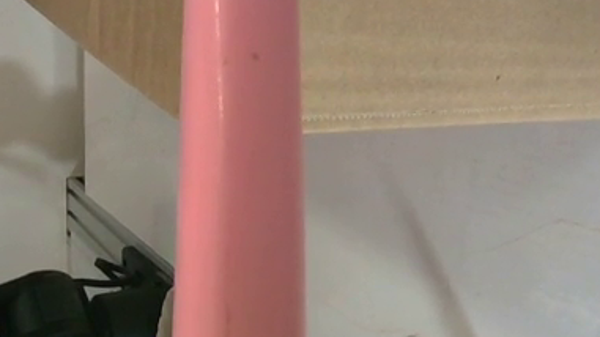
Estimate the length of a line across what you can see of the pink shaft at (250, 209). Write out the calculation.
Actual span ≈ 1.3 cm
Edge pixels: (179, 208), (301, 211)
Span in the image = sqrt((301 - 179)^2 + (211 - 208)^2) = 122 px
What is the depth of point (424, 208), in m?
0.289
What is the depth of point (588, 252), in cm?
22.4
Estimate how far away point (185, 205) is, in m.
0.066
